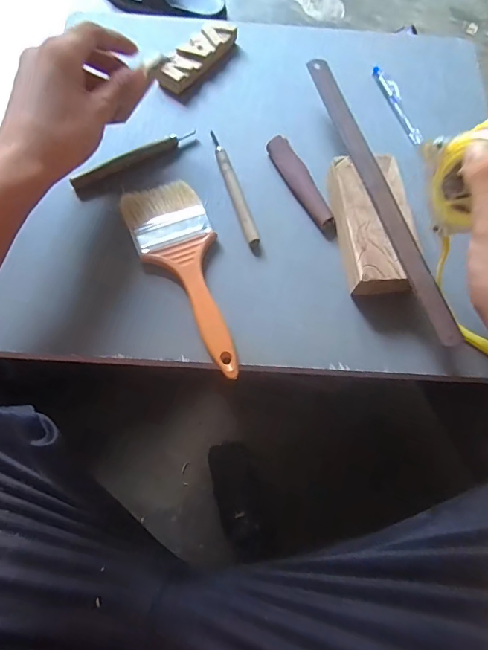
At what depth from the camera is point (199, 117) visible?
43.4cm

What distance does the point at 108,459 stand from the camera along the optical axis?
521mm

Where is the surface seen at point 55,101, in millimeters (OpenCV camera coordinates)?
(-132, -157, 296)

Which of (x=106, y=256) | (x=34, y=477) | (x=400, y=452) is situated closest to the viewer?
(x=106, y=256)

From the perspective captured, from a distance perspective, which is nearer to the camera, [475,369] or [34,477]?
[475,369]

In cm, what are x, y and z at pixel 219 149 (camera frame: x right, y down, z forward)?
(-2.3, -17.0, 40.9)

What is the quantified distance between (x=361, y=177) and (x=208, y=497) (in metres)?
0.410

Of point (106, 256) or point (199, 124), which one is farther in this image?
point (199, 124)

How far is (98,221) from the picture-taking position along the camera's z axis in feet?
1.254

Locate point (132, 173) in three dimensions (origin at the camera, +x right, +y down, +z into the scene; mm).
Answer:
(-105, -142, 395)

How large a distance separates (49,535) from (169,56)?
489 millimetres

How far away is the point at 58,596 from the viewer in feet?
1.230

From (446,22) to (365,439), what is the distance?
91.2 cm

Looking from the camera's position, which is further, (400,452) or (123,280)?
(400,452)

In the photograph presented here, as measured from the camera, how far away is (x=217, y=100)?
44.7 cm

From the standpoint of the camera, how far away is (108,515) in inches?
16.59

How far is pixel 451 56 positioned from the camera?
0.488 meters

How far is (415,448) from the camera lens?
1.663 ft

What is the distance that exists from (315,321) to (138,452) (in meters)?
0.311

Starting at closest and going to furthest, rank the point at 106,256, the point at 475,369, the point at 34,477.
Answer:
the point at 475,369 → the point at 106,256 → the point at 34,477

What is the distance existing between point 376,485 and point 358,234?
1.089 ft

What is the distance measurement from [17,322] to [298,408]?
14.26 inches

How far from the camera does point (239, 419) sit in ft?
1.868
